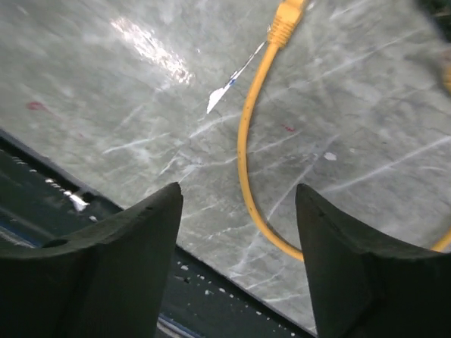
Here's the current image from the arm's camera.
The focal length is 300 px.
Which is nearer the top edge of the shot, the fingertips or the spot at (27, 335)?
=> The fingertips.
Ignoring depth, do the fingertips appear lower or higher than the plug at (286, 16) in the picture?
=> Lower.
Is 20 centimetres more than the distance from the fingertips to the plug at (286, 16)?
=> Yes.
